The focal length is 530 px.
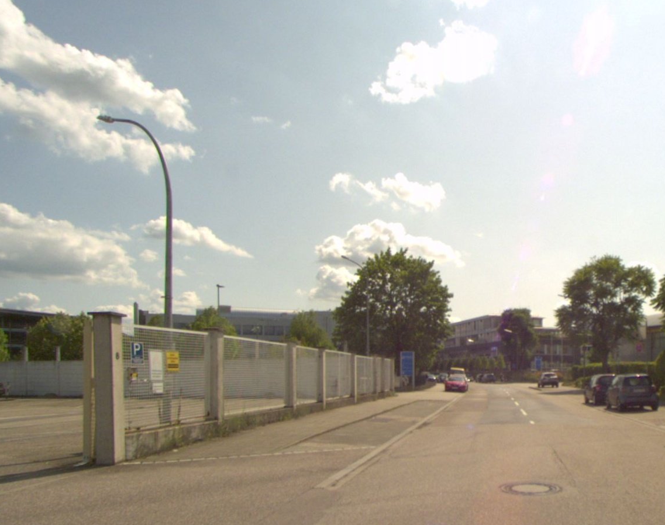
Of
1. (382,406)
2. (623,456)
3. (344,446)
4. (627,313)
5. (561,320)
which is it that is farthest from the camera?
(561,320)

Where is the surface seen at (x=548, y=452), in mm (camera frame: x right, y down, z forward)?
(4412, 3839, 9945)

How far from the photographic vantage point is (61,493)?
8.37 metres

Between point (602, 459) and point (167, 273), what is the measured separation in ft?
32.7

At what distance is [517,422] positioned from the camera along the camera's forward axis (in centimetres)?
1594

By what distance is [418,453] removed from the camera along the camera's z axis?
35.5 ft

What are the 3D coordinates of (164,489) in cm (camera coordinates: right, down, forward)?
(-236, 330, 824)

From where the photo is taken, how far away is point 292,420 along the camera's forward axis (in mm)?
16795

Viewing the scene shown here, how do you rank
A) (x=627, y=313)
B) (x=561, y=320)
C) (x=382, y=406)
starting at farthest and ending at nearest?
(x=561, y=320)
(x=627, y=313)
(x=382, y=406)

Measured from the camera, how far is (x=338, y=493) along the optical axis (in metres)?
7.57

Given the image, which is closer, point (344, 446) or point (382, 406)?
point (344, 446)

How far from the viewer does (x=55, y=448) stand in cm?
1364

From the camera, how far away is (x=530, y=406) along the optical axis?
24015 mm

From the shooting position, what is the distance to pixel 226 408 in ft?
43.7

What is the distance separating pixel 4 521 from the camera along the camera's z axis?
22.9 feet

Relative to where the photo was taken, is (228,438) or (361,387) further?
(361,387)

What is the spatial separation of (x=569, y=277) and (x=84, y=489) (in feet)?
146

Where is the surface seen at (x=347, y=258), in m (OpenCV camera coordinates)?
(1.19, -0.17, 33.30)

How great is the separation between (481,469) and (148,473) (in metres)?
5.56

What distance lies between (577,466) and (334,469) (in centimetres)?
440

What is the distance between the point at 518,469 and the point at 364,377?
1779 centimetres

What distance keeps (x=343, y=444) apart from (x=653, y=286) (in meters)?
42.7

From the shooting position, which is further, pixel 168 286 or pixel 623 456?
pixel 168 286
